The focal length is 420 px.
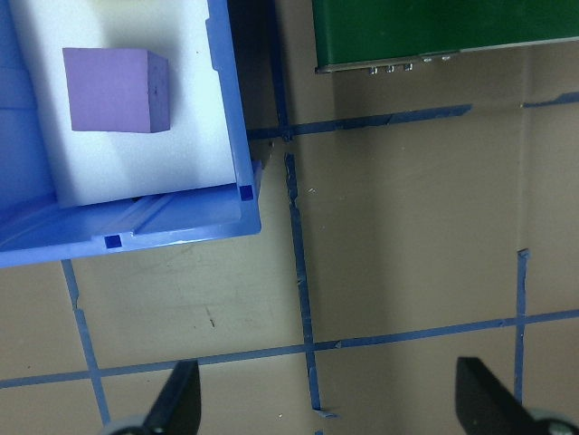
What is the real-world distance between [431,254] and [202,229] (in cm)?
26.2

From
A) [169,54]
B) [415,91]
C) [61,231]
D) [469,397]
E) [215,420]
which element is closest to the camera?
[469,397]

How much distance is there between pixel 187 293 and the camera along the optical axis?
1.465 ft

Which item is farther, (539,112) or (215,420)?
(215,420)

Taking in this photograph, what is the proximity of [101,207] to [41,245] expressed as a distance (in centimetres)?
9.2

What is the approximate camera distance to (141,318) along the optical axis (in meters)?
0.45

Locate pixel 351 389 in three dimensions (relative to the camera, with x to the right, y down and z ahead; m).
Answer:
(0.067, 0.197, 0.482)

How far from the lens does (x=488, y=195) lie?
0.43 metres

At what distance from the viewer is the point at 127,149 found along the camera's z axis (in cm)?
37.3

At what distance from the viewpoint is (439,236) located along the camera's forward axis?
1.440 ft

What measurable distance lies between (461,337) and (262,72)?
35.5 centimetres

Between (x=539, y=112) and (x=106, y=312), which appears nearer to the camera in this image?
(x=539, y=112)

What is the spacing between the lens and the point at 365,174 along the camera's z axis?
0.42 metres

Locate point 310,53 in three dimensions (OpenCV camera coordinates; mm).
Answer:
(16, -153, 390)

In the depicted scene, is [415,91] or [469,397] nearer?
[469,397]

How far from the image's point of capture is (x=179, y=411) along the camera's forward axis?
0.383 feet

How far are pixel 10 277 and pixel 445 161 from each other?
46.5 cm

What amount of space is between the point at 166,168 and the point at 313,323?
226 mm

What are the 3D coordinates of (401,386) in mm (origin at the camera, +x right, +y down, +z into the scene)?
(125, 194, 483)

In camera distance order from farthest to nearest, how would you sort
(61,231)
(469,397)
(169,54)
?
(169,54) > (61,231) > (469,397)

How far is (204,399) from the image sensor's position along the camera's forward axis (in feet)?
1.57

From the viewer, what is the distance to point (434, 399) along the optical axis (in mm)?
489

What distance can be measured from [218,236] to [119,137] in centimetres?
15.3
